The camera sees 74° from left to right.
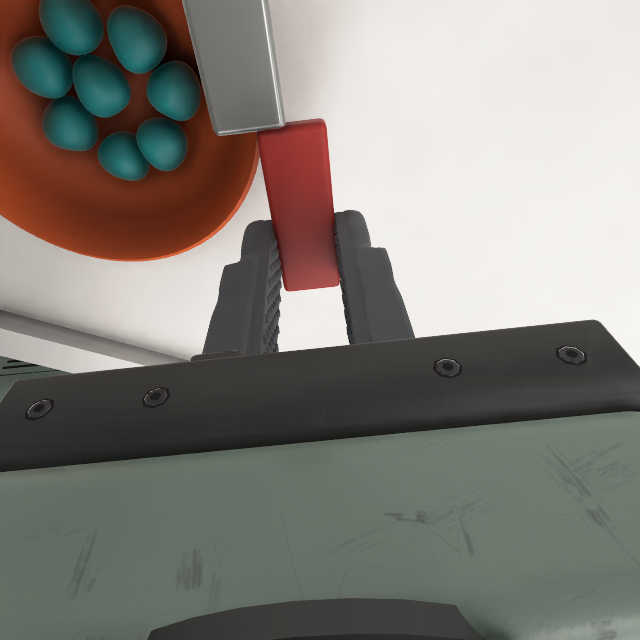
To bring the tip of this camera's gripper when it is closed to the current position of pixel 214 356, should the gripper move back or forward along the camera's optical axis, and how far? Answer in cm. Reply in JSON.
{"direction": "back", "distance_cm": 6.7}

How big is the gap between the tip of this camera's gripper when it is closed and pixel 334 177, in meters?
0.078

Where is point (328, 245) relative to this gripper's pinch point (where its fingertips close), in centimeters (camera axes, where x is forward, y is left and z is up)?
(-0.8, -0.8, -0.4)

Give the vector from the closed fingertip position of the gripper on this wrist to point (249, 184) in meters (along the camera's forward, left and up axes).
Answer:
(0.017, 0.025, 0.026)

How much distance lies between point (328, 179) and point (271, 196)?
20mm

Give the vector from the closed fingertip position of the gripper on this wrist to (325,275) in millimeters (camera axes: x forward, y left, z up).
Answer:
(0, -7, -14)

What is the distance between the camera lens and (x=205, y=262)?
25.3cm

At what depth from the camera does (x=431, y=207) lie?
0.776 feet

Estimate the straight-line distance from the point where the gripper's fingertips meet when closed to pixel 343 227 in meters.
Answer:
0.021

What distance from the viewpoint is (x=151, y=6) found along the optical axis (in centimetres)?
16.7

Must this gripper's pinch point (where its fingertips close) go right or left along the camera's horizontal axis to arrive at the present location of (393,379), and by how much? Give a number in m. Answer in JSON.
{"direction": "right", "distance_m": 0.017}

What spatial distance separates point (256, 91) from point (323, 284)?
0.228ft

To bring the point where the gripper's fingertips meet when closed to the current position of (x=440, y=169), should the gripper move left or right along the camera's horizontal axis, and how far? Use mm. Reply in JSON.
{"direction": "right", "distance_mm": 68}

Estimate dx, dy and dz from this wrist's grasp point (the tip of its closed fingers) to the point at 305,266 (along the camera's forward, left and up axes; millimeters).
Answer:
(-3, 0, -11)

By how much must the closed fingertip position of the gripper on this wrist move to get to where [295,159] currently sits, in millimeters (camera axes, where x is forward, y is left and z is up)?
(-26, 3, 20)

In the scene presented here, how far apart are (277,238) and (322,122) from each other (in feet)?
0.135

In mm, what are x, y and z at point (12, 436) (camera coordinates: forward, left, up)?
(70, 51, -19)

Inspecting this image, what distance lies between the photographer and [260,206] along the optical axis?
9.15 inches

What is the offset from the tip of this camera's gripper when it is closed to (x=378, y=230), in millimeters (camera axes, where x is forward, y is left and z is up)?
(83, -39, 21)

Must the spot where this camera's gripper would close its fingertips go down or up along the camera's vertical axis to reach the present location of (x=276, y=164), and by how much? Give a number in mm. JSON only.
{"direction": "up", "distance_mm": 19}
